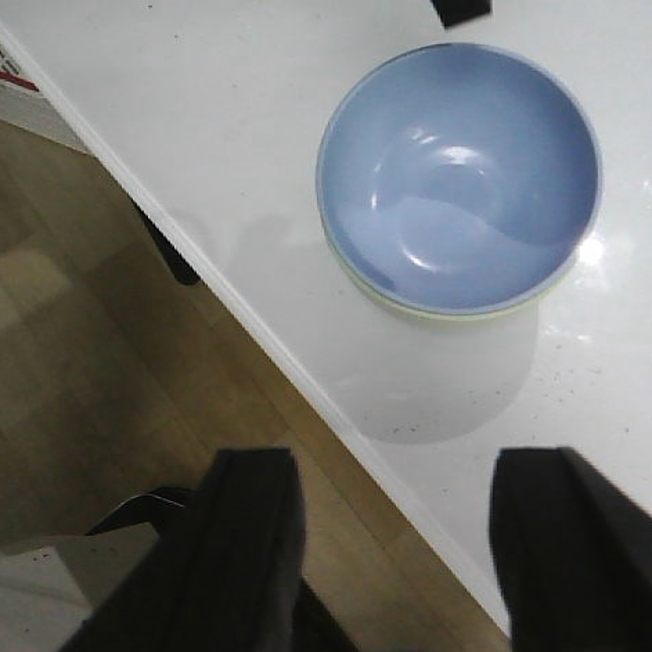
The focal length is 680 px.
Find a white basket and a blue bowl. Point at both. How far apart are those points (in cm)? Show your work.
White basket: at (11, 100), depth ≈ 134.5 cm
Blue bowl: at (460, 173), depth ≈ 38.0 cm
Offset across the image ≈ 83.8 cm
Depth offset = 134.5 - 38.0 = 96.5 cm
Straight-line distance = √(offset across the image² + depth offset²) = √(83.8² + 96.5²) = 127.8 cm
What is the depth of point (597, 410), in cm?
35.0
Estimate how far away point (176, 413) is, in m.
1.188
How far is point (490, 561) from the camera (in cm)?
32.1
